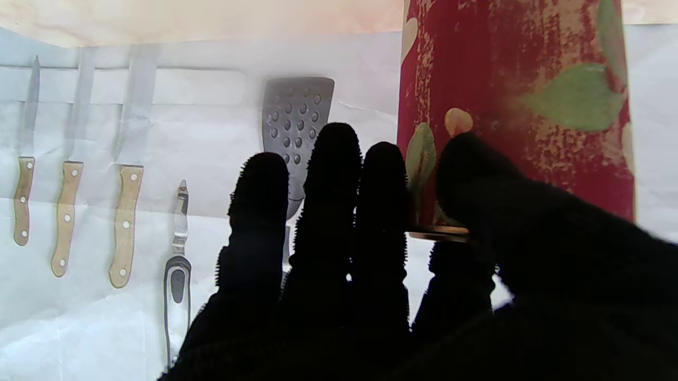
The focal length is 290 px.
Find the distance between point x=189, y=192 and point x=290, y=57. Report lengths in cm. 19.6 cm
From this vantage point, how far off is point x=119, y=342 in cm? 31.7 cm
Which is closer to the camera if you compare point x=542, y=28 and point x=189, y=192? Point x=542, y=28
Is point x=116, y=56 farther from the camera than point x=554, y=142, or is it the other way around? Point x=116, y=56
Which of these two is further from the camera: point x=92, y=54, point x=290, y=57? Point x=92, y=54
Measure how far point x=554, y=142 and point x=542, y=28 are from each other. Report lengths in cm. 4.2 cm
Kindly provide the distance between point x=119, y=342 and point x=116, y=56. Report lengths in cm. 35.6 cm
